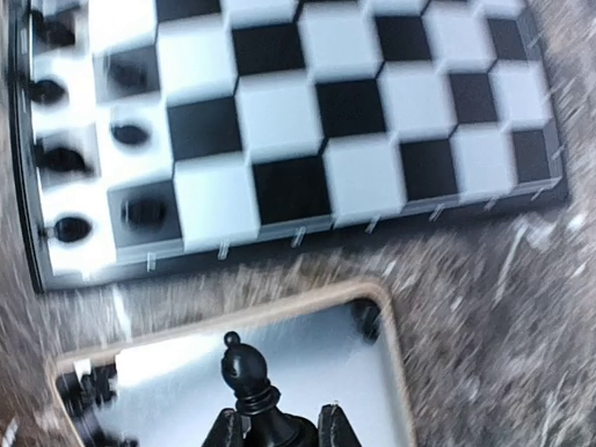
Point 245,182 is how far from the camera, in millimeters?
Approx. 163 millimeters
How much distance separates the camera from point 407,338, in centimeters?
Approx. 19.4 centimeters
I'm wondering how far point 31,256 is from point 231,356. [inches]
Approx. 5.1 inches
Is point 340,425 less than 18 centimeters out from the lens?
Yes
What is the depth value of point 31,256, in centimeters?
Approx. 15.2 centimeters
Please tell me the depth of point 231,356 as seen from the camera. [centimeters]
Approx. 7.8 centimeters
